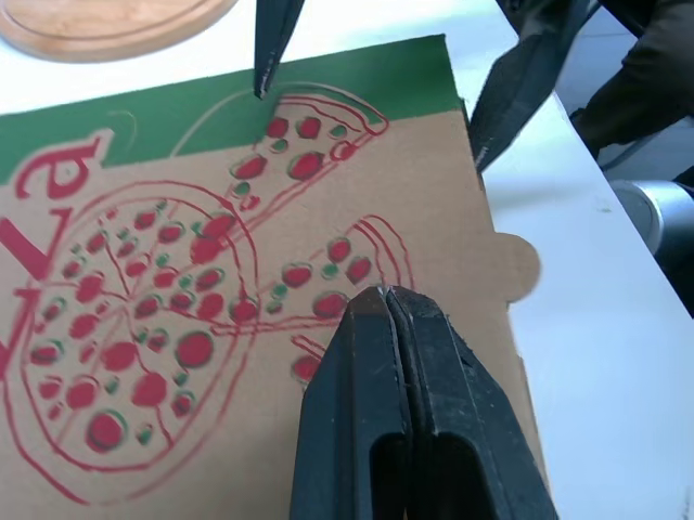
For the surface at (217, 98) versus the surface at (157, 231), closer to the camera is the surface at (157, 231).
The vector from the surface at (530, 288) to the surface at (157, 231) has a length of 11.5 cm.
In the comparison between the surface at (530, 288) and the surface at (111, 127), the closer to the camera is the surface at (530, 288).
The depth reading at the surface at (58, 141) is 17.8 cm.
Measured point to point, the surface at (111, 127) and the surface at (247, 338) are 12.1 cm apart.
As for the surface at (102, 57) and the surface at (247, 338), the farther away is the surface at (102, 57).
